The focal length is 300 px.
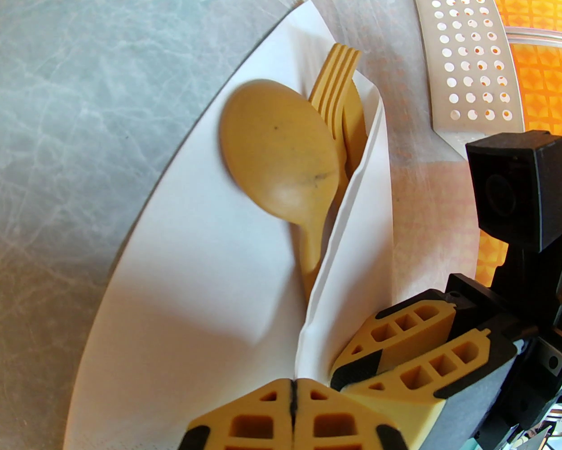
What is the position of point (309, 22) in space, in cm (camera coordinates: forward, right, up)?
(10.1, 1.1, 8.3)

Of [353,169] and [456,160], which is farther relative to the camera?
[456,160]

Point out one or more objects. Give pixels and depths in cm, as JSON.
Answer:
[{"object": "half-folded white napkin", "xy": [197, 287], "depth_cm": 7.9}]

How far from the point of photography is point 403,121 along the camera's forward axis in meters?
0.17

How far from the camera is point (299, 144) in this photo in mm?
80

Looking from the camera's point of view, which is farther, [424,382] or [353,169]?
[353,169]

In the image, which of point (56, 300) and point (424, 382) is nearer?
point (56, 300)

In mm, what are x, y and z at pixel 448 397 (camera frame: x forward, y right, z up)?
(72, 53, -54)

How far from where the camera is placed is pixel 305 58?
4.00 inches

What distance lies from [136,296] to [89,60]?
0.06 m

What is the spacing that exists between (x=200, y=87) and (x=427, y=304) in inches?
5.03

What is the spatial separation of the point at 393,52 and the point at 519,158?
0.12 meters

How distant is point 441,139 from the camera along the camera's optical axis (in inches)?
9.76

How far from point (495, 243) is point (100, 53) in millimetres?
789

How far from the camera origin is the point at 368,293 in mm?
127

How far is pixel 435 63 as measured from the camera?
0.20 m

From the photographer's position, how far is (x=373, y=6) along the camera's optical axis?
0.14 m

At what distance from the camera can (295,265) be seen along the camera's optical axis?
0.352 feet
